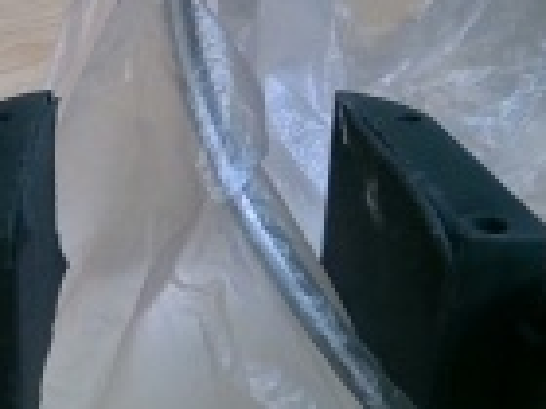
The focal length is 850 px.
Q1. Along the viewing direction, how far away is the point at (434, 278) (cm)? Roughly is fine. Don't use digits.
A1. Eight centimetres.

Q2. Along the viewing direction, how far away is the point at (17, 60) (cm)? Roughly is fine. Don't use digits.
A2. Twenty-nine centimetres.

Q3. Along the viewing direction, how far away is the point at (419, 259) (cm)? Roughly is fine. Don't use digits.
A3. Eight centimetres.

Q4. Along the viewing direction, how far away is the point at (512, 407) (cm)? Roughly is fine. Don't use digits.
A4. Eight centimetres.

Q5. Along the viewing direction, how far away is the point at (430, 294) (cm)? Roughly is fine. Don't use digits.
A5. Eight centimetres.

